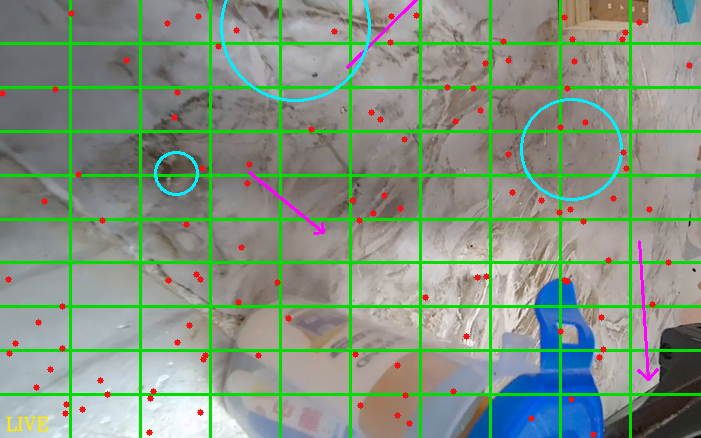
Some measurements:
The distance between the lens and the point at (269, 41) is 22 cm.
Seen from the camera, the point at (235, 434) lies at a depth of 22 cm.
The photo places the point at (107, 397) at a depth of 19 cm.
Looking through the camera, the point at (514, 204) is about 33 cm away.
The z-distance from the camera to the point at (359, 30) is 24 cm.
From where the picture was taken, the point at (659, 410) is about 14 cm away.
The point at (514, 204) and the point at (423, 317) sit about 12 cm from each other.
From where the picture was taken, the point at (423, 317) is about 28 cm away.
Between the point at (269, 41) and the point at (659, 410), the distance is 23 cm.
